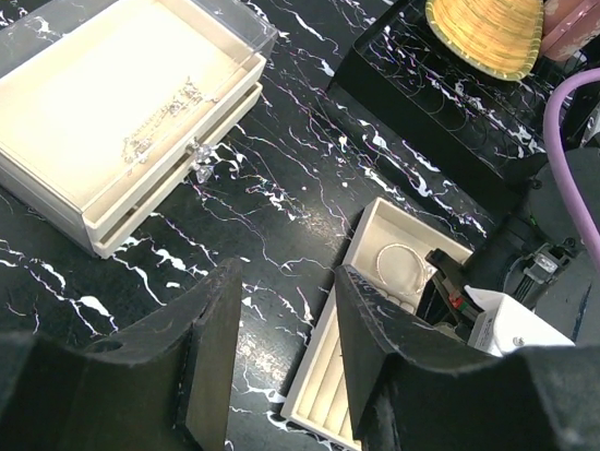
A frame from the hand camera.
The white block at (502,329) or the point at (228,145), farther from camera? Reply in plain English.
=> It would be the point at (228,145).
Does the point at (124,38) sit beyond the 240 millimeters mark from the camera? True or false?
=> True.
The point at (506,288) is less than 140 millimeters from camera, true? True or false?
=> False.
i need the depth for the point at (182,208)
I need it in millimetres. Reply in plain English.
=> I'd say 400 millimeters.
